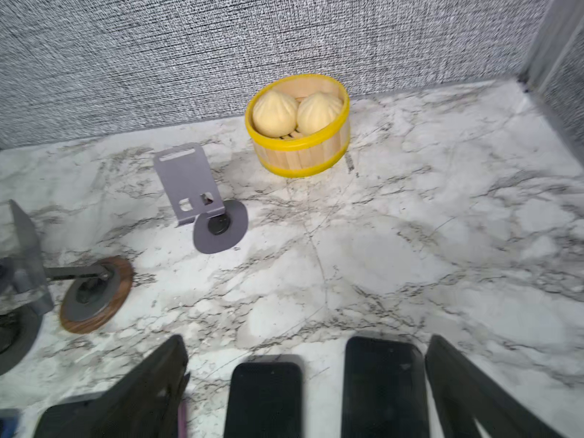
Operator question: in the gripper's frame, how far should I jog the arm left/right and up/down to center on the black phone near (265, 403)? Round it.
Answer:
Shift 2 in to the left and 6 in down.
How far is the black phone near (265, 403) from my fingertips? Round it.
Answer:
Around 7 in to the black phone near (265, 403).
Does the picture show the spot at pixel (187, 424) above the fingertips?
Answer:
No.
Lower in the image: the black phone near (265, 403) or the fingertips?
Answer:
In the image, the black phone near (265, 403) appears lower than the fingertips.
